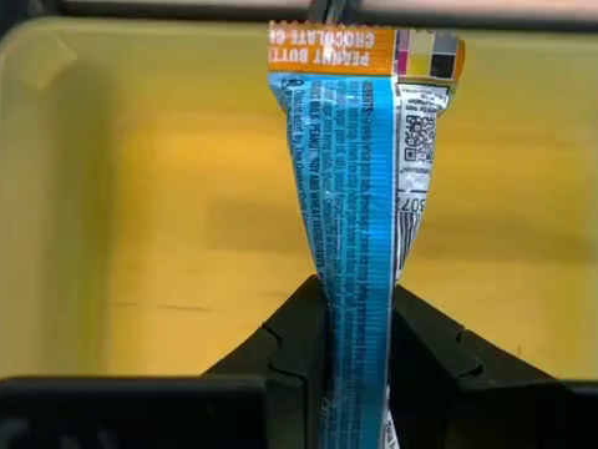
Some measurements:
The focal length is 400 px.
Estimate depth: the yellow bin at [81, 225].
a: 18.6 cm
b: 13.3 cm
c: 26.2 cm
a
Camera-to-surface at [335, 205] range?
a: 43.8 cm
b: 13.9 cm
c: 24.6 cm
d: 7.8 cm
d
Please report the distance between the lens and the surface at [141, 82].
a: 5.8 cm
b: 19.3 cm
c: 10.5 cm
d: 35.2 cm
b
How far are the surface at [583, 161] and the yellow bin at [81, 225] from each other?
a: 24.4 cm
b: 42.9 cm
a
